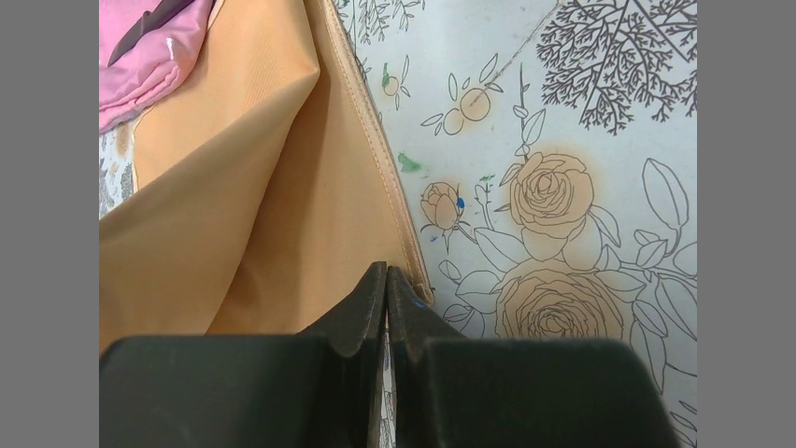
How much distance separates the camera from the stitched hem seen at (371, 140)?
16.1 centimeters

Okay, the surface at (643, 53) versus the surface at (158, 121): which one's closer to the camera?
the surface at (643, 53)

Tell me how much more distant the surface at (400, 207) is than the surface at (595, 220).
4.2 centimeters

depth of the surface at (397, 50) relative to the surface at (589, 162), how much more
4.5 centimeters

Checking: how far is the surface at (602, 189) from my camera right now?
10.8 centimeters

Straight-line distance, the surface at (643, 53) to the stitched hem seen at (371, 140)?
10.0 centimeters

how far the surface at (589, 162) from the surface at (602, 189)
0.9 centimeters

